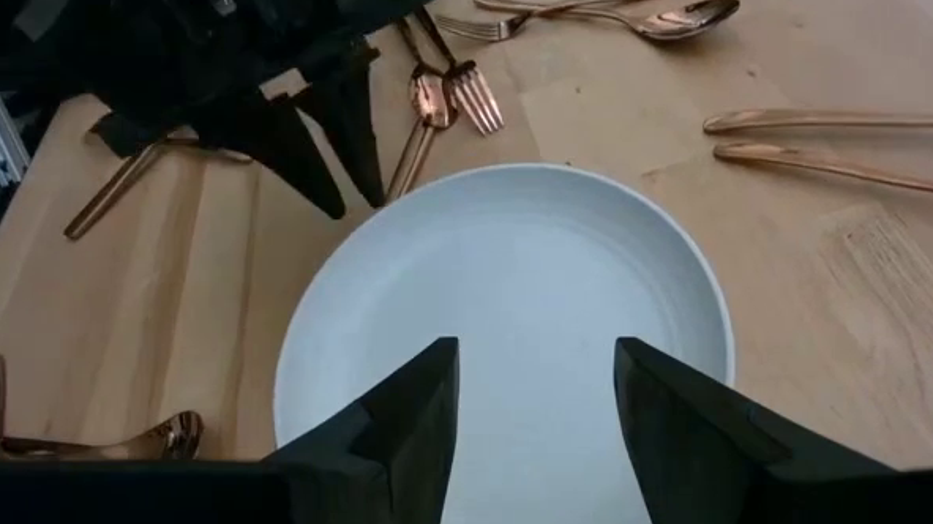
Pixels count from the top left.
One person says the spoon near x=681, y=24 is left of the fork near x=491, y=32 in the camera view; another says right. Which word did the correct person use: right or left? Right
Would telling the robot to swing its gripper leftward in the camera frame send it toward it or away from it, with respect to the spoon near x=681, y=24? Away from it
